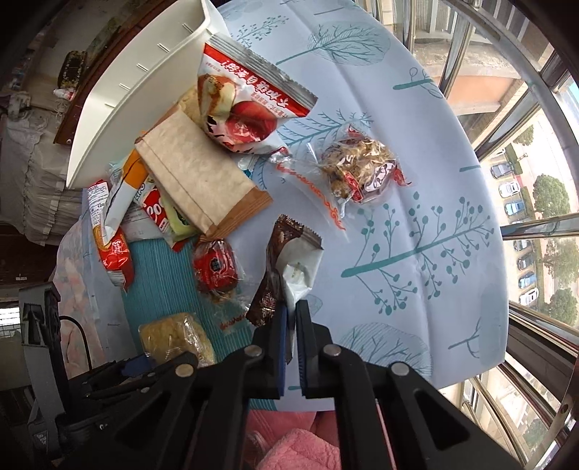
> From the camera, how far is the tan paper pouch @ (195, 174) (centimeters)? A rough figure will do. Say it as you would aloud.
Fifteen centimetres.
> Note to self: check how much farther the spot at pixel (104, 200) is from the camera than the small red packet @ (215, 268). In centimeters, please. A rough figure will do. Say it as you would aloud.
Six centimetres.
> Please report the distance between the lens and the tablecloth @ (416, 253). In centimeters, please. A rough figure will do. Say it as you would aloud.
Fourteen centimetres.
